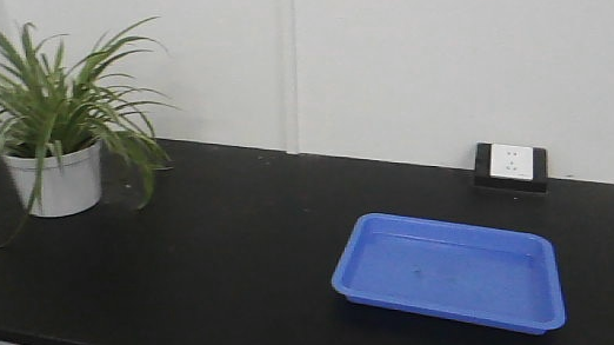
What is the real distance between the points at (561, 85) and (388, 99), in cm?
36.9
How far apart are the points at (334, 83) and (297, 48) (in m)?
0.11
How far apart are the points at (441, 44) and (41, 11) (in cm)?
96.5
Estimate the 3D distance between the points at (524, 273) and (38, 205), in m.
0.87
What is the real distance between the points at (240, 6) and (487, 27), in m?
0.54
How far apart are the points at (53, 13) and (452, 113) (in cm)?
98.7
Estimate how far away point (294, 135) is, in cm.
137.9
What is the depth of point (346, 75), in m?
1.29
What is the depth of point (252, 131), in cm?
140.1
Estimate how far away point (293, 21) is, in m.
1.26
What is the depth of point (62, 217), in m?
1.09
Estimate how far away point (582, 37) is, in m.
1.16
